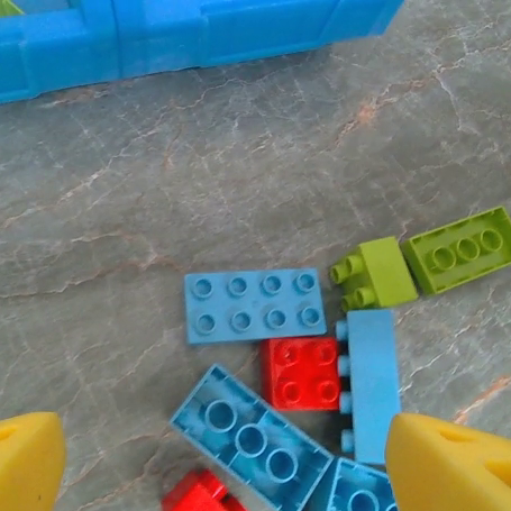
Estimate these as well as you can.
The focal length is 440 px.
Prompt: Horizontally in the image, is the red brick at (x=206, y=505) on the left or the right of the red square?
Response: left

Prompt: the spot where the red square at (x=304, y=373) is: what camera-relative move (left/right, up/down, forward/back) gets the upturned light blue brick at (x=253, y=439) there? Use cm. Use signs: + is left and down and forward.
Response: -2.4, -2.6, +1.0

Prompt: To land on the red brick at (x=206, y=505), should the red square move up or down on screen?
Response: down

